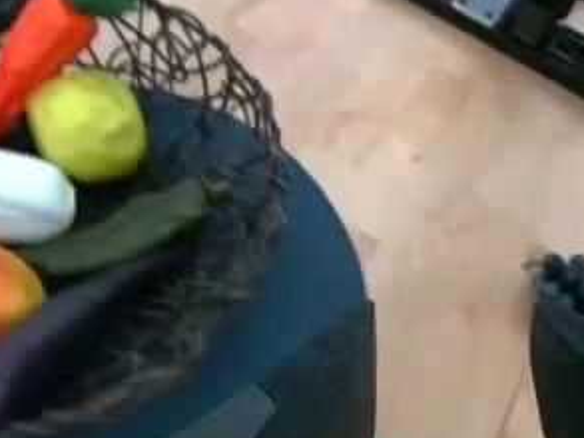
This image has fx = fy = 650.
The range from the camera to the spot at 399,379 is 17.5 in.
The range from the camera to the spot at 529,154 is 22.7 in.
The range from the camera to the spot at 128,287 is 16.2 in.
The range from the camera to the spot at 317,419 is 2.6 in.
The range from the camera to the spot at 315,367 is 3.1 in.
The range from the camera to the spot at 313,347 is 3.5 in.
